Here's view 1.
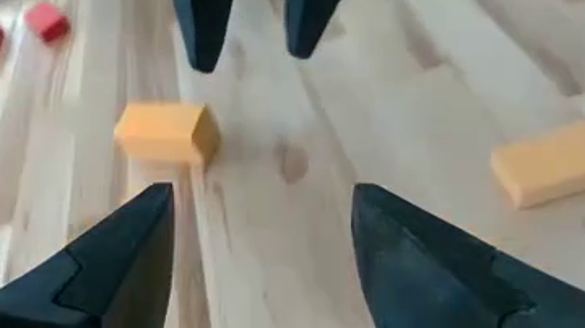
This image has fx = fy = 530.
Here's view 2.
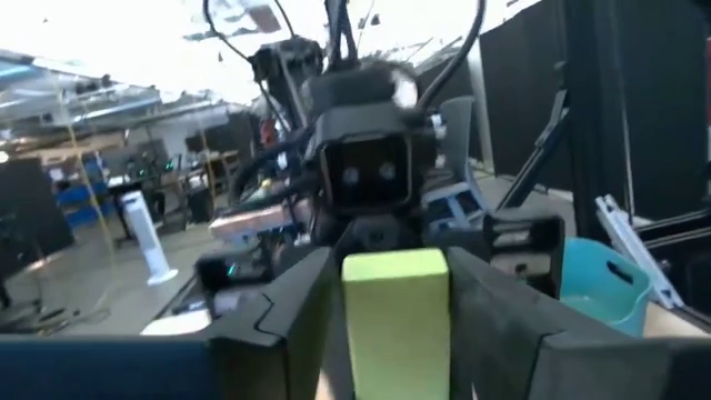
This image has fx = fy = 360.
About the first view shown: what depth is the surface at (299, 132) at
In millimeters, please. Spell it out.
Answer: Three hundred thirty-seven millimetres.
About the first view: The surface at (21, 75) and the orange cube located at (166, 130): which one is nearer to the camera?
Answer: The orange cube located at (166, 130).
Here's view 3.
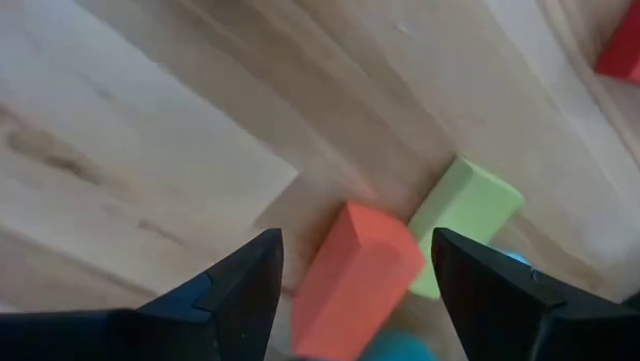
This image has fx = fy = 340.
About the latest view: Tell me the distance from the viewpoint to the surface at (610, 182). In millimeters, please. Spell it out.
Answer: One hundred fifty-four millimetres.
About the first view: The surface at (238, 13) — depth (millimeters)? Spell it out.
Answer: Four hundred thirty-nine millimetres.
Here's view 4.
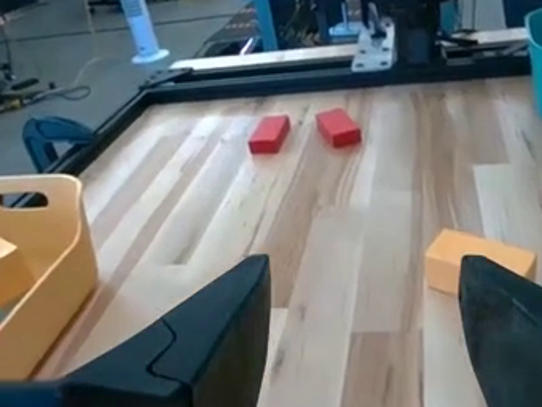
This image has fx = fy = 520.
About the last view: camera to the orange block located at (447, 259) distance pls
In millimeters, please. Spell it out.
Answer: Three hundred six millimetres.
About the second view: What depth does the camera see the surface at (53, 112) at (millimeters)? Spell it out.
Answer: Four thousand three hundred six millimetres.
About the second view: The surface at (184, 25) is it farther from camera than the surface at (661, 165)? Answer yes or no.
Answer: Yes.
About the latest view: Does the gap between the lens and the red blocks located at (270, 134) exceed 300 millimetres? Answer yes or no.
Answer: Yes.
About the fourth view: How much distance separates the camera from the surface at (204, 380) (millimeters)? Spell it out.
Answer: Sixty-four millimetres.
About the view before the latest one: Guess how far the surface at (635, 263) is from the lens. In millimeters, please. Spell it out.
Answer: One hundred eighty-one millimetres.
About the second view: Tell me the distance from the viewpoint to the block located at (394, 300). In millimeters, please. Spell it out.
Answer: Ninety-five millimetres.
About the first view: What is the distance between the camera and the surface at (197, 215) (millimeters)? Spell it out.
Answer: Three hundred fourteen millimetres.
